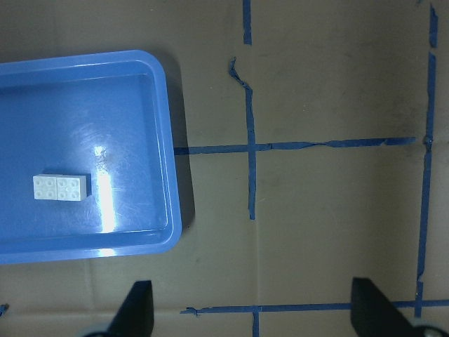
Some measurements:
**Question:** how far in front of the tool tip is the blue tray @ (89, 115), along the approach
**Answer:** About 295mm.

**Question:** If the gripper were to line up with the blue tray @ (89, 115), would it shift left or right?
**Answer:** Left.

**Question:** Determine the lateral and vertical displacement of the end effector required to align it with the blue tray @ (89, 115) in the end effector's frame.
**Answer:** 200mm to the left and 104mm up.

